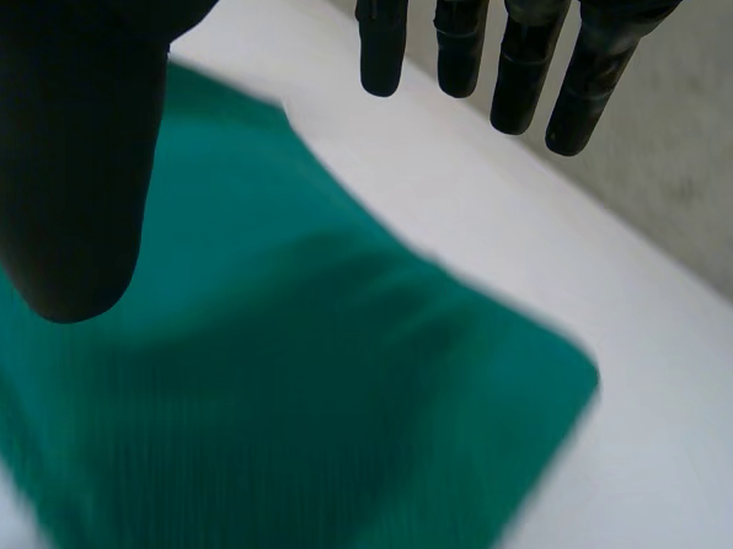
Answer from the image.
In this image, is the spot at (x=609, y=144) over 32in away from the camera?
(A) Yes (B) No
(B) No
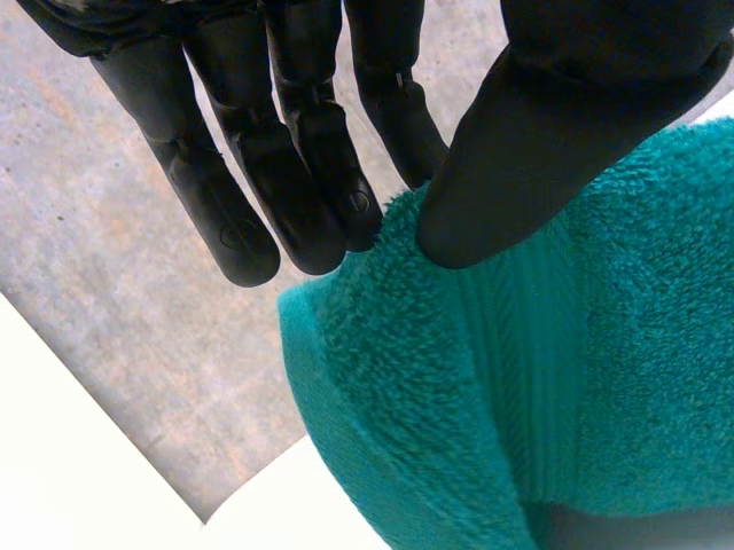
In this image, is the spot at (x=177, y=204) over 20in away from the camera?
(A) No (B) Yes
(B) Yes
